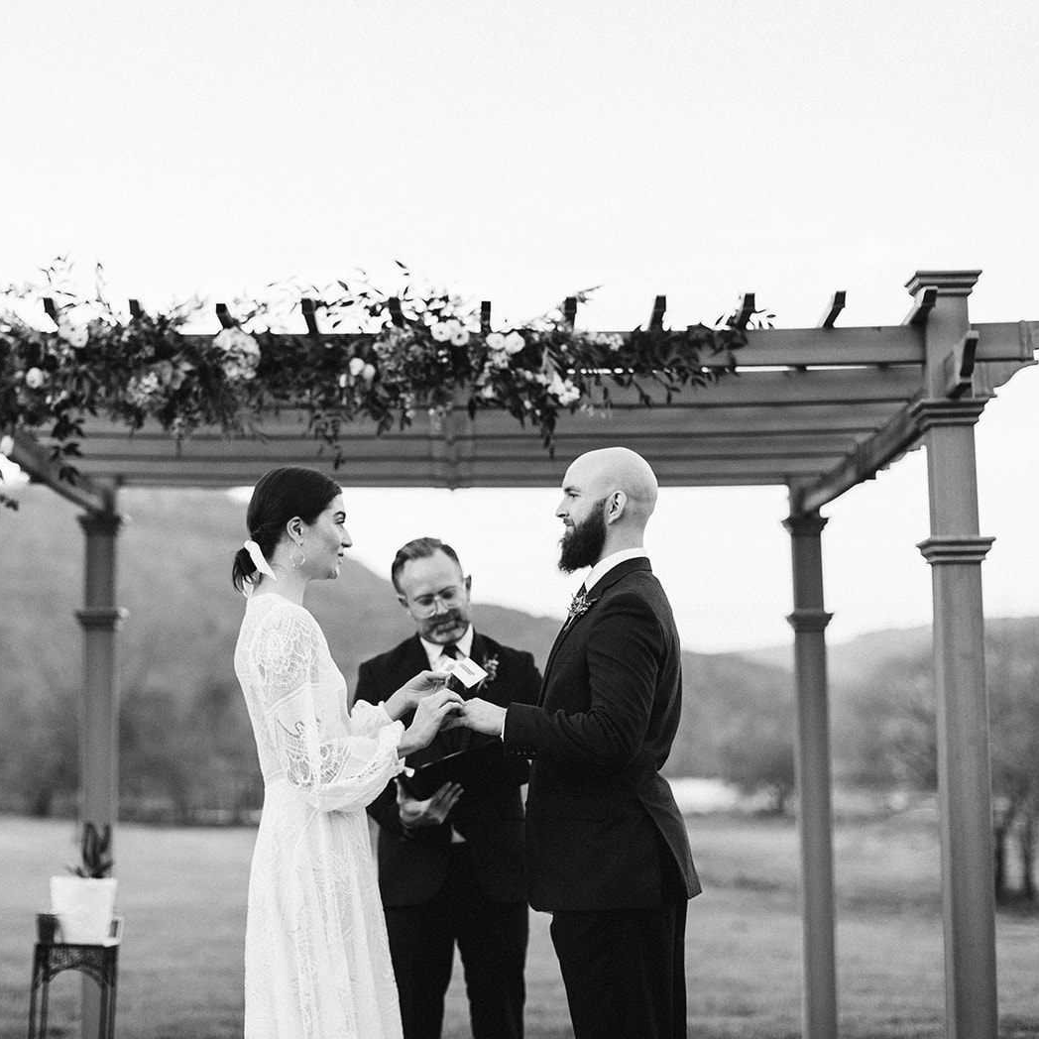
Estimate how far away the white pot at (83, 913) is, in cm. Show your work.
Edges: (81, 877), (81, 944)
Physical size ≈ 25.3 cm
Size in the image = 944 - 877 = 67 px
Focal length ≈ 1430 px
Depth = focal length * physical size / size in the image = 1430 * 25.3 / 67 = 540.0 cm
